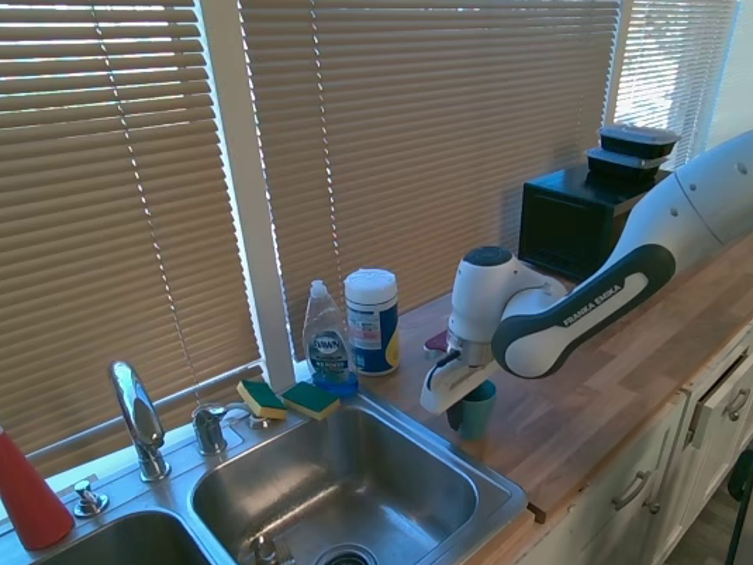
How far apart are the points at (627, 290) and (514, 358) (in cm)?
16.5
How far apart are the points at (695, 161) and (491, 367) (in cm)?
44.6
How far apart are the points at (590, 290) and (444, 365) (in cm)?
26.2
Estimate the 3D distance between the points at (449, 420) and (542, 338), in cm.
32.4
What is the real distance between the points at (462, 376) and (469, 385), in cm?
3.5
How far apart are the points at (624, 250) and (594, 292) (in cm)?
6.1
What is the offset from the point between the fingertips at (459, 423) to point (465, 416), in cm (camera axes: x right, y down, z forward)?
1.1, -1.2, 0.4
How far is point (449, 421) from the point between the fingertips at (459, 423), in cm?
2.8
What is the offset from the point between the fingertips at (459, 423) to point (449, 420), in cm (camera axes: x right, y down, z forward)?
-1.9, -0.8, -2.3
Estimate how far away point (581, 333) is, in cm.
72.6
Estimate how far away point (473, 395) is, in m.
0.99
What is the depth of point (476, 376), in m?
0.95
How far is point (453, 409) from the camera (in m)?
0.97
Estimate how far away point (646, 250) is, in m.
0.67
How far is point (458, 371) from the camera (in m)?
0.89
